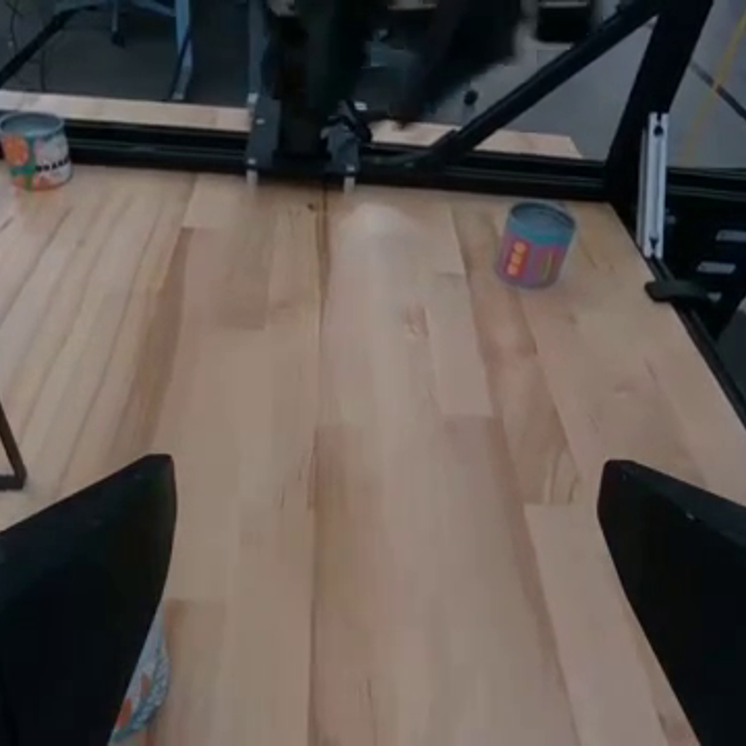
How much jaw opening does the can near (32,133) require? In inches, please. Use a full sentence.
The can near (32,133) is roughly 2.4 in across.
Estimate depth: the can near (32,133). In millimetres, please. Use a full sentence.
Measured from the camera, the can near (32,133) is 666 mm away.
